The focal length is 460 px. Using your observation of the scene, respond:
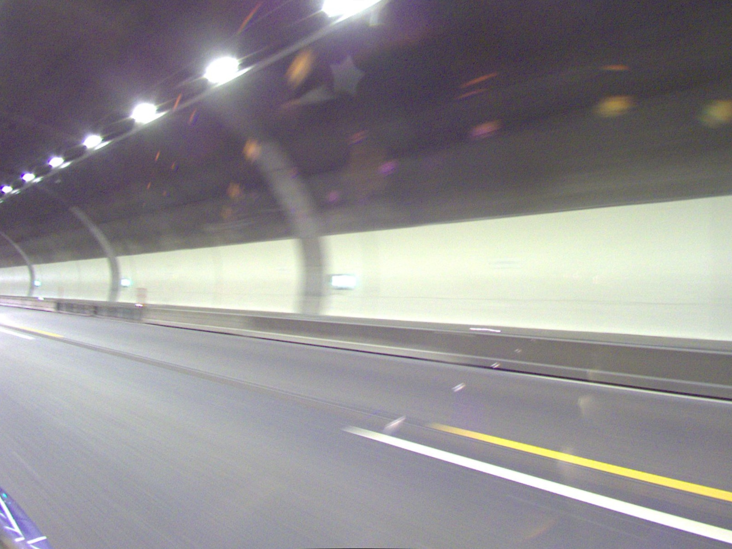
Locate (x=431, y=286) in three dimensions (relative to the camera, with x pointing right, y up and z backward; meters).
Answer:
(2.07, -0.36, -14.42)

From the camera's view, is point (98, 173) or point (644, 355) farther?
point (98, 173)

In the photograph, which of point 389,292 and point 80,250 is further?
point 80,250

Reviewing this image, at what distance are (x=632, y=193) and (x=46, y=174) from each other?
2815cm

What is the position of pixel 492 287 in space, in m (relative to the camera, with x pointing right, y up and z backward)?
(3.63, -0.36, -13.09)

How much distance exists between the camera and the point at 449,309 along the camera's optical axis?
1384cm

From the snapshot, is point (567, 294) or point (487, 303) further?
point (487, 303)

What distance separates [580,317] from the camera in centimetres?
1139

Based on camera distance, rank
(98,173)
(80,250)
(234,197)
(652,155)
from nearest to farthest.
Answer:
1. (652,155)
2. (234,197)
3. (98,173)
4. (80,250)

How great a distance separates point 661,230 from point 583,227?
64.4 inches

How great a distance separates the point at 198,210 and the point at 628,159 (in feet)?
58.2

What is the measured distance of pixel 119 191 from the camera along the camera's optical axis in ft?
78.8

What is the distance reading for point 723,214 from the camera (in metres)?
9.64

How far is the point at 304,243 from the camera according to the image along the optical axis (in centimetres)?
1816

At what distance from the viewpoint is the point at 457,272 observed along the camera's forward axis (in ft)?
45.4

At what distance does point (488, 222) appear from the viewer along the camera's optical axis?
511 inches

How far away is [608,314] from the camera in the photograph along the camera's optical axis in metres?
11.0

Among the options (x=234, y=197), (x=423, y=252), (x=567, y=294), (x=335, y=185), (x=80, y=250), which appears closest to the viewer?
(x=567, y=294)

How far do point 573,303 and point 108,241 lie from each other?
2891 cm

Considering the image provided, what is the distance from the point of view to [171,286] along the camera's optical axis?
84.2 feet

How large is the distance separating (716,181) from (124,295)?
30782mm

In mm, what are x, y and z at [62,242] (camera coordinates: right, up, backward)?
(-23354, 2388, -34935)

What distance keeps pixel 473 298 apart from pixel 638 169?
5218 mm
